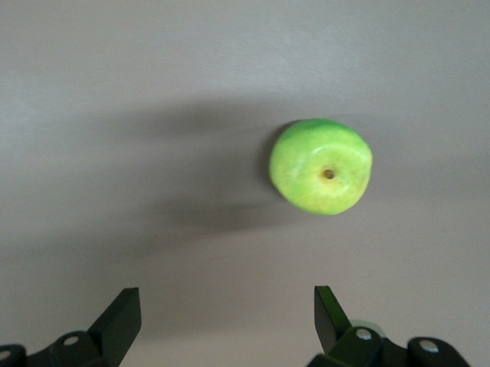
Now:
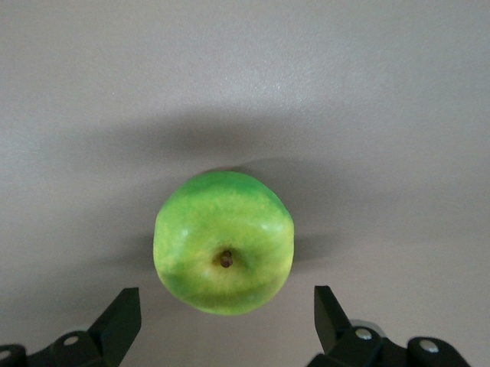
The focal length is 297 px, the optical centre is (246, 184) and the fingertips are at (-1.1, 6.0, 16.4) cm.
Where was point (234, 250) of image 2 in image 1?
[335, 168]
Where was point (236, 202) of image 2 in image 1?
[342, 134]
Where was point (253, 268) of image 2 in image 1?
[348, 180]
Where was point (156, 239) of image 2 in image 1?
[281, 160]
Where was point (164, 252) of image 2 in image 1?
[289, 167]
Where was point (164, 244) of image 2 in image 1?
[289, 161]
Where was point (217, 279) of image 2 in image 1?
[324, 186]
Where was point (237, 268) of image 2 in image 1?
[337, 180]
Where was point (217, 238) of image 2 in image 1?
[329, 157]
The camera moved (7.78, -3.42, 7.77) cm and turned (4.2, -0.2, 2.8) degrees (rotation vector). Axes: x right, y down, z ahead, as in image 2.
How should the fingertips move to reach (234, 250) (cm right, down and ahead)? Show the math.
Same point in image 1: (335, 168)
Lens distortion: small
With the camera's turn undone = (335, 168) rotated by (-4.2, 0.2, -2.8) degrees = (336, 185)
Shift in x = 336 − 234 = 102 px
Pixels from centre = 336 − 246 = 90 px
Depth = (focal length × move right − pixels from centre × move ahead) / shift = (297 × 7.78 − 90 × 7.77) / 102 = (2310.66 − 699.3) / 102 = 1611.36 / 102 = 15.8 cm
Right of the camera = (x − centre x) × depth / focal length = (234 − 246) × 15.8 / 297 = -0.6 cm
Down from the camera = (y − centre y) × depth / focal length = (250 − 184) × 15.8 / 297 = 3.5 cm
From the fingertips = (right, down, depth) − fingertips = (-0.6, 3.5, 15.8) − (-1.1, 6.0, 16.4) = (0.5, -2.5, -0.6) cm
Is that point where the fingertips would close? no
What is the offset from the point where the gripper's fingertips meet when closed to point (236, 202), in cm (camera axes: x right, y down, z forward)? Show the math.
Same point in image 1: (342, 134)
Lens distortion: small
With the camera's turn undone = (342, 134) rotated by (-4.2, 0.2, -2.8) degrees = (340, 152)
Shift in x = 340 − 236 = 104 px
Pixels from centre = 340 − 246 = 94 px
Depth = (focal length × move right − pixels from centre × move ahead) / shift = (297 × 7.78 − 94 × 7.77) / 104 = (2310.66 − 730.38) / 104 = 1580.28 / 104 = 15.2 cm
Right of the camera = (x − centre x) × depth / focal length = (236 − 246) × 15.2 / 297 = -0.5 cm
Down from the camera = (y − centre y) × depth / focal length = (202 − 184) × 15.2 / 297 = 0.9 cm
From the fingertips = (right, down, depth) − fingertips = (-0.5, 0.9, 15.2) − (-1.1, 6.0, 16.4) = (0.6, -5.1, -1.2) cm
Is that point where the fingertips would close? no
